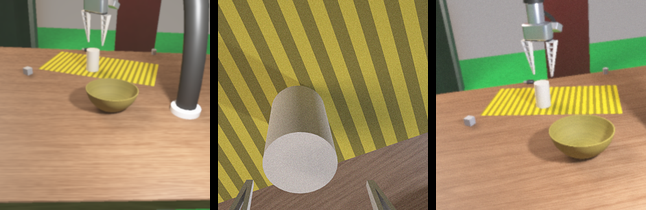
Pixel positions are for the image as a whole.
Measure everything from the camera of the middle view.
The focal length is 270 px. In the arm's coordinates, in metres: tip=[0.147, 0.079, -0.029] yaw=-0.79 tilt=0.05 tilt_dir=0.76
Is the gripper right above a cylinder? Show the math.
Cylinder: at (299, 142)
Spot straight below the gripper: (307, 157)
Offset right in the picture ≈ -0.006 m
Offset up in the picture ≈ 0.011 m
Picture right, in the arm's axes = (cos(yaw), sin(yaw)) = (cos(-0.79), sin(-0.79)) = (0.704, -0.710)
Picture up, in the arm's axes = (-sin(yaw), cos(yaw)) = (0.710, 0.704)
Move = offset right × picture right + offset up × picture up = -0.006 × (0.704, -0.710) + 0.011 × (0.710, 0.704) = (0.004, 0.012) m
New position = tip + move = (0.147, 0.079) + (0.004, 0.012) = (0.151, 0.091) m
Length of the move = √(0.004² + 0.012²) = 0.013 m
Lined up (within 0.02 m)? 0.013 < 0.02, so yes
